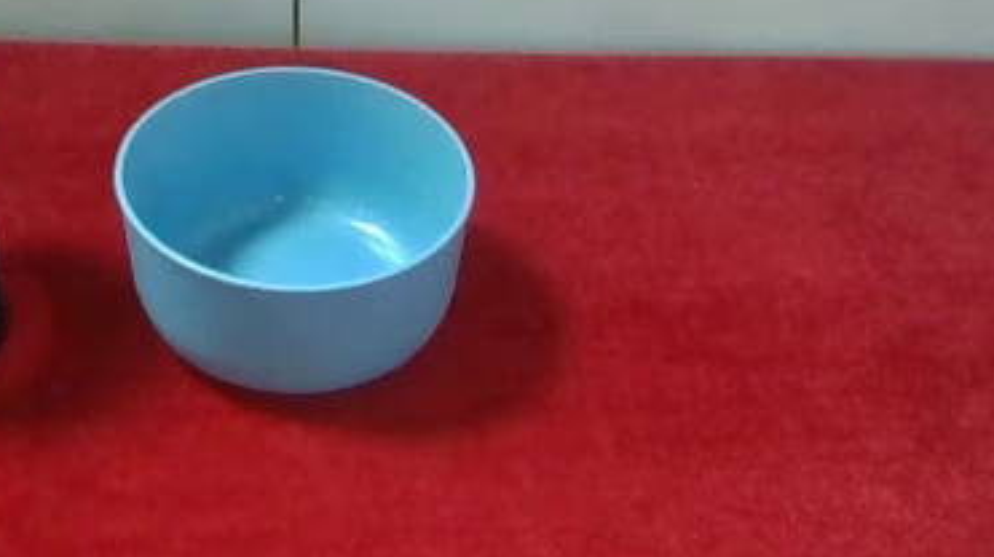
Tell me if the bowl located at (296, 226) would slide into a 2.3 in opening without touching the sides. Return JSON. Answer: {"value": false}
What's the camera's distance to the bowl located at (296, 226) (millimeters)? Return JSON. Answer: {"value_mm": 581}
